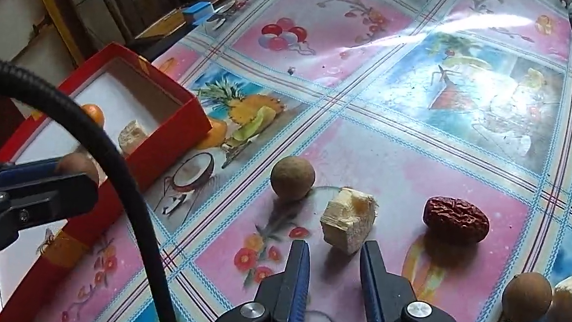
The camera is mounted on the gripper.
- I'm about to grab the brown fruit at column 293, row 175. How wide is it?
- That'd be about 0.022 m.
